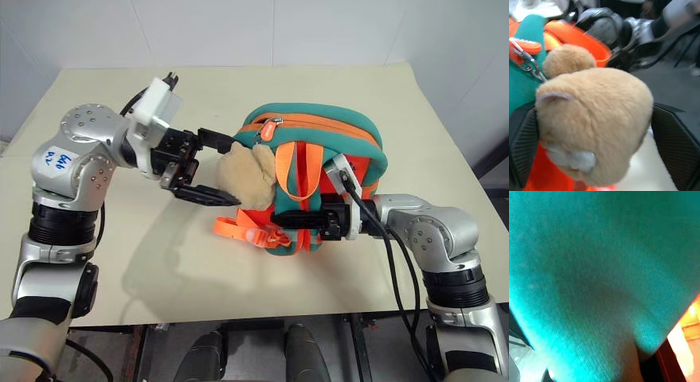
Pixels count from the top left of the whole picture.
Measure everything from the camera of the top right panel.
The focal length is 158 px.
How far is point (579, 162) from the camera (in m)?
0.076
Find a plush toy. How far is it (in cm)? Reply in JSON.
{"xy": [593, 115], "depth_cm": 7.1}
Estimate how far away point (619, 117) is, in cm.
7.2
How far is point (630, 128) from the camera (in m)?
0.075
